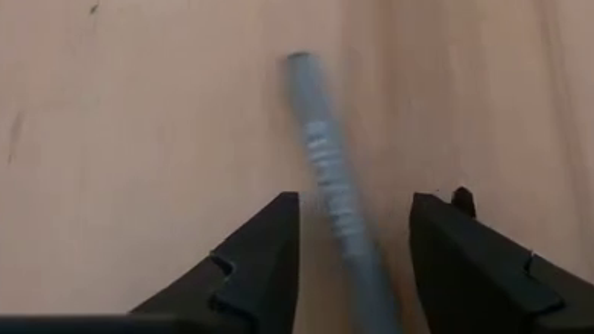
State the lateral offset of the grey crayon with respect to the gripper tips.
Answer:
Right 0.002m.
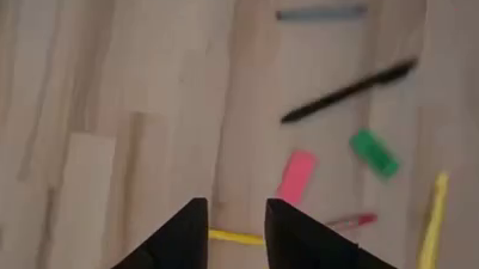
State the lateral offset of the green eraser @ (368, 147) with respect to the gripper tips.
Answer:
Right 0.139m.
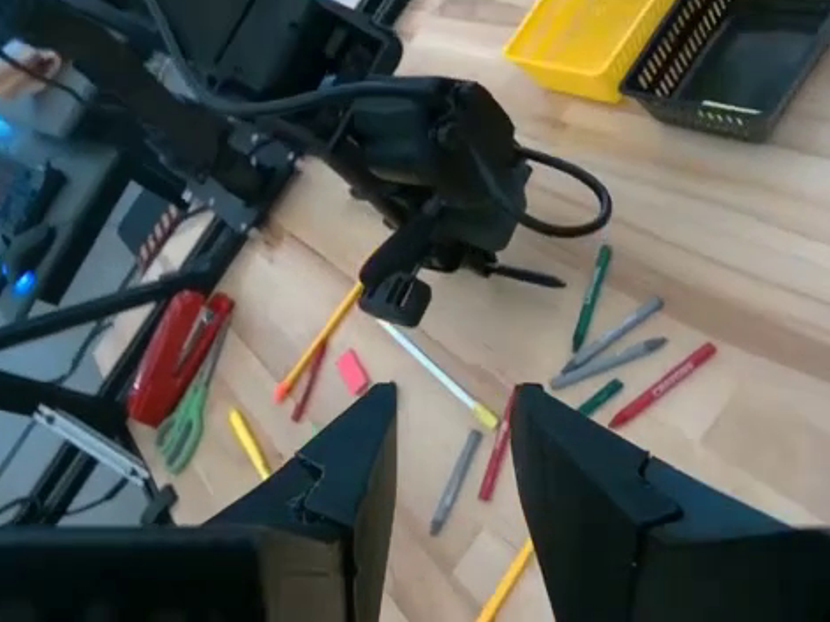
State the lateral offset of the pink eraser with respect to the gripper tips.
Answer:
Left 0.062m.
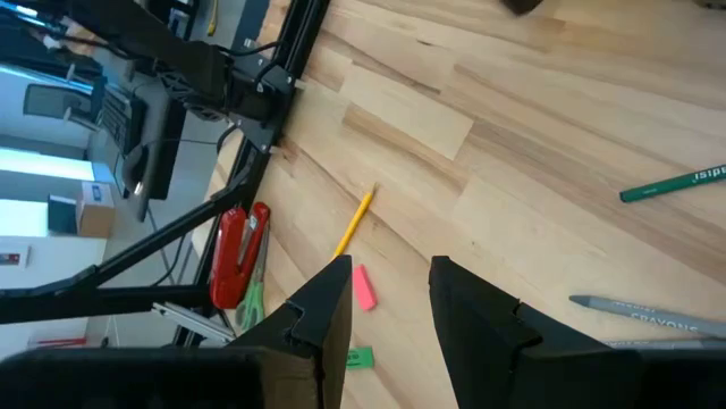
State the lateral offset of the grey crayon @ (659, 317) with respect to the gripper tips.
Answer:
Right 0.176m.
